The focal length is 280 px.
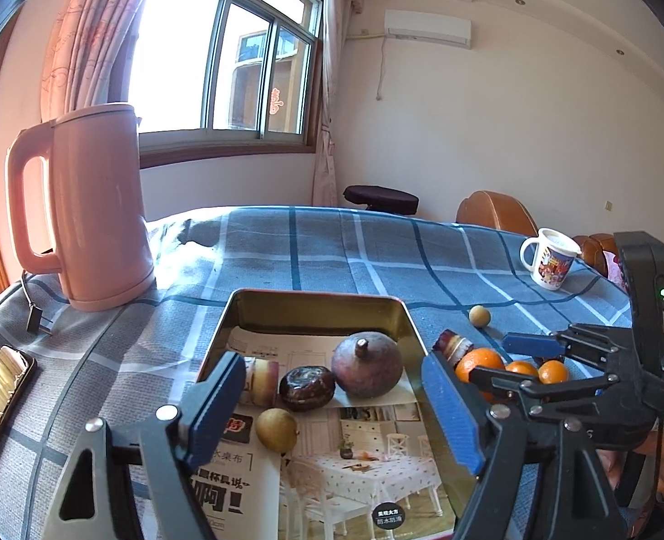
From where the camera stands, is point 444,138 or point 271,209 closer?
point 271,209

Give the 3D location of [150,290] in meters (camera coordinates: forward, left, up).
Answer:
(0.290, 0.223, -0.023)

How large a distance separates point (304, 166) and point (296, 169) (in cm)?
13.3

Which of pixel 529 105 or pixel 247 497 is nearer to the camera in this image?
pixel 247 497

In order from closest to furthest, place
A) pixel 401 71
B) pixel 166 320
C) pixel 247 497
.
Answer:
1. pixel 247 497
2. pixel 166 320
3. pixel 401 71

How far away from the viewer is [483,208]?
1453 mm

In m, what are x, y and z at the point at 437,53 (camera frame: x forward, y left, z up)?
(1.826, -0.951, 1.986)

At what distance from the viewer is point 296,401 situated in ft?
0.542

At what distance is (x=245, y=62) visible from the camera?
132.6 centimetres

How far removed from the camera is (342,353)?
0.186m

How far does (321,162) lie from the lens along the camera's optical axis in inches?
92.37

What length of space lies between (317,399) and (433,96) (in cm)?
264.8

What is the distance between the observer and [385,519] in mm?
106

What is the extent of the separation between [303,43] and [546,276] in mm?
2435

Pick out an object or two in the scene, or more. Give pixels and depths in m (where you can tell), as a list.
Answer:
- purple round fruit (367, 365): 0.174 m
- pink kettle (89, 215)
- small yellowish fruit (276, 427): 0.145 m
- dark brown fruit (307, 386): 0.170 m
- pink tin (317, 295): 0.241 m
- printed mug (550, 265): 0.407 m

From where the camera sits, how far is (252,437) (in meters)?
0.151

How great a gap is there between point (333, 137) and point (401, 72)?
93.9 cm

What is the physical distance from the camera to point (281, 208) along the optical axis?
1.444 feet
